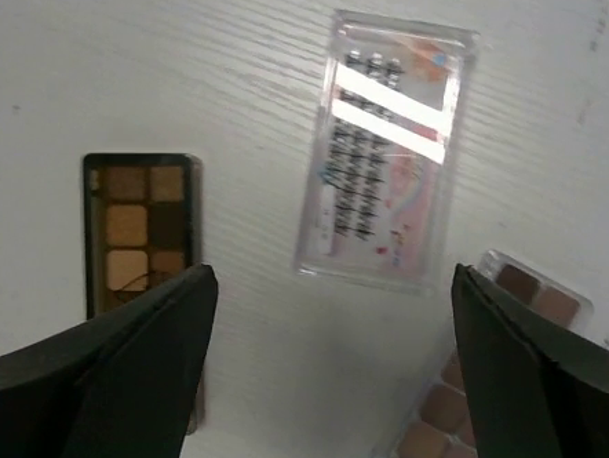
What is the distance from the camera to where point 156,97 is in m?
0.255

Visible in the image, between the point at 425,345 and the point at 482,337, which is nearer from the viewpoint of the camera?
the point at 482,337

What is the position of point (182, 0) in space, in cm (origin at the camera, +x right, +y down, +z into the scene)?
(-5.5, -10.4, 25.0)

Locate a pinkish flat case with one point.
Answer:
(466,431)

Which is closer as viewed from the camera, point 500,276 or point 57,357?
point 57,357

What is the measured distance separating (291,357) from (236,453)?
0.180 ft

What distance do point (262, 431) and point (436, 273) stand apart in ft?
0.368

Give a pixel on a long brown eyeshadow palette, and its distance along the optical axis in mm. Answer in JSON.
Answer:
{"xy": [141, 226], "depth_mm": 257}

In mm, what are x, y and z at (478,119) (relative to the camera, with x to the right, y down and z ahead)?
(79, -49, 236)

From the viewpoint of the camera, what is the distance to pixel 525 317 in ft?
0.336

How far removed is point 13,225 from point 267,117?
134 millimetres

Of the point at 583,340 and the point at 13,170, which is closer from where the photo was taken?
the point at 583,340

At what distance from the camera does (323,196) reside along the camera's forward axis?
248mm

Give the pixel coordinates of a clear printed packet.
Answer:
(387,148)

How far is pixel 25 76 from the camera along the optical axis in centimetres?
26.3

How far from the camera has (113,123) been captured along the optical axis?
0.259 metres

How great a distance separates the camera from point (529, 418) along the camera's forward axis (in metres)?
0.085

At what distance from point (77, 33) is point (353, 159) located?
14.1 cm

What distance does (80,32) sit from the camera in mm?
258

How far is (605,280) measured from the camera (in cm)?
23.4
